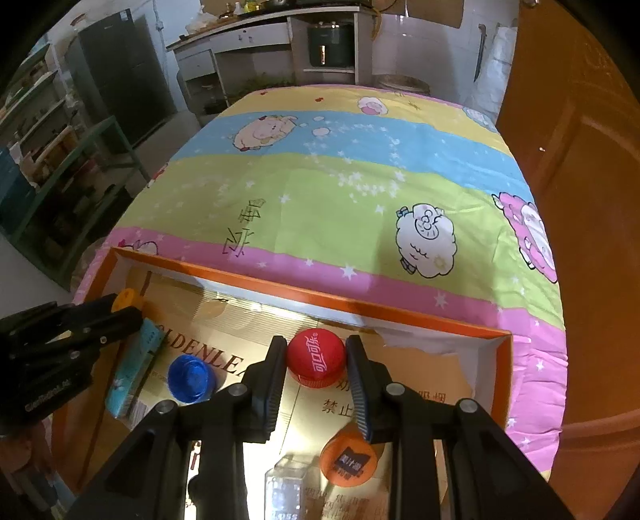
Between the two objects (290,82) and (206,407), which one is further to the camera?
(290,82)

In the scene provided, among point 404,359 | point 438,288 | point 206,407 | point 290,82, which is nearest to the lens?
point 206,407

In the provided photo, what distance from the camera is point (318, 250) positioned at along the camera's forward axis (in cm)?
17.5

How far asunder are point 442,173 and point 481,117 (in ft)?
0.869

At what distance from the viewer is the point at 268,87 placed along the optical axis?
1134 mm

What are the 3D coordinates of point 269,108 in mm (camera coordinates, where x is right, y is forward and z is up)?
(-80, 326, 280)

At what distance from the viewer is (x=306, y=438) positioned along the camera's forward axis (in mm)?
115

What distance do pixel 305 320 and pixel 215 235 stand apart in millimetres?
111

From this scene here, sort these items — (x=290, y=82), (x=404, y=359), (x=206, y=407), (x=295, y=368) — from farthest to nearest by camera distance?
(x=290, y=82)
(x=404, y=359)
(x=295, y=368)
(x=206, y=407)

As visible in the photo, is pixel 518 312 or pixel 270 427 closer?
pixel 270 427

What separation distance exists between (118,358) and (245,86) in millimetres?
1709

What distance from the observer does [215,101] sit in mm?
1268

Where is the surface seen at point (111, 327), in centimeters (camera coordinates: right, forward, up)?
(-13.2, 11.4, -3.1)

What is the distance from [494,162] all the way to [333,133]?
8.20 inches

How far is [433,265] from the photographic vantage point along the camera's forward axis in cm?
16.1

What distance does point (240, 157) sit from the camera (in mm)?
253

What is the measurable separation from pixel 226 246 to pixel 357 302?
119 millimetres

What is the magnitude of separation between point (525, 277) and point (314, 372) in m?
0.183

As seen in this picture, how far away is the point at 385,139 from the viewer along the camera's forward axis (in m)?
0.245

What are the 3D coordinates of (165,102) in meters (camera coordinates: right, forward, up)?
(-1.552, 1.641, 1.801)

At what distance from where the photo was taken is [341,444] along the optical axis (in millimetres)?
102

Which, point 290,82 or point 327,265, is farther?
point 290,82

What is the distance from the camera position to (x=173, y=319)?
0.155 metres
